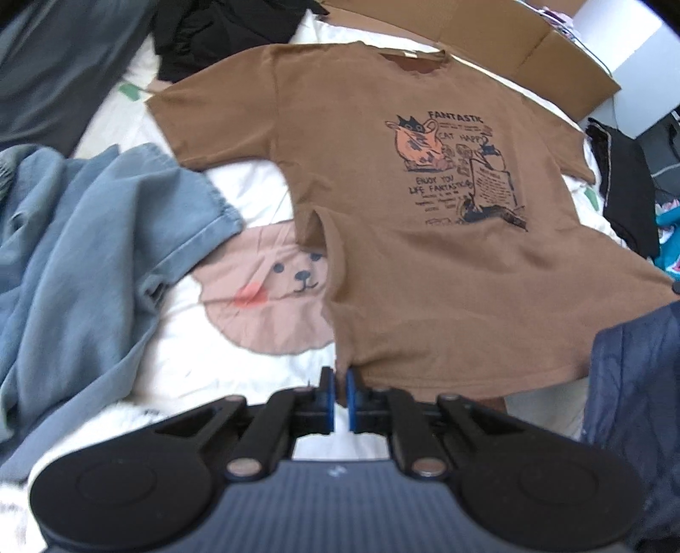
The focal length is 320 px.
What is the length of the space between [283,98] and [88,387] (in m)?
0.413

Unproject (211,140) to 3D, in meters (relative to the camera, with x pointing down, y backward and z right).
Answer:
(-0.189, -0.321, -0.155)

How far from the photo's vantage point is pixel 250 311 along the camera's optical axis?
0.305 meters

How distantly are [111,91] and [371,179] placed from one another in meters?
0.453

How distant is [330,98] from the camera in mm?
382

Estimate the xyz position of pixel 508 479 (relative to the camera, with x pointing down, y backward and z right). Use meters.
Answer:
(0.037, -0.049, 0.034)

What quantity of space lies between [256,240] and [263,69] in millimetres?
277

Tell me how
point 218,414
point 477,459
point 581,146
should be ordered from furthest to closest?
point 581,146 > point 218,414 > point 477,459

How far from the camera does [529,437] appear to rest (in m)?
0.062

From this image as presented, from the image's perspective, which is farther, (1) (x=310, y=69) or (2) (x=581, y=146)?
(2) (x=581, y=146)

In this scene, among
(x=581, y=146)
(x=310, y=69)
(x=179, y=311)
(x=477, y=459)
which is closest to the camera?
(x=477, y=459)

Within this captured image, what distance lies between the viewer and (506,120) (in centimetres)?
45.3

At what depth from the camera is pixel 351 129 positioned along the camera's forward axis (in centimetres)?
37.7

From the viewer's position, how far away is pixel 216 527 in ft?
0.129

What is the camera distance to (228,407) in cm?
8.5

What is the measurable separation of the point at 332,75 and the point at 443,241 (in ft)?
1.017

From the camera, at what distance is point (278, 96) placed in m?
0.360

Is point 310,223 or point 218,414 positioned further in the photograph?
point 310,223

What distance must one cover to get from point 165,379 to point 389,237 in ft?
0.909

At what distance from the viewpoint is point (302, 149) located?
352 millimetres

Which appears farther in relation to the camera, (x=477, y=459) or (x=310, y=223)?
(x=310, y=223)

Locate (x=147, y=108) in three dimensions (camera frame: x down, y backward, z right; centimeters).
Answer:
(-25.3, -30.3, -25.8)

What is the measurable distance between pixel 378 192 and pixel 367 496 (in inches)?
13.82
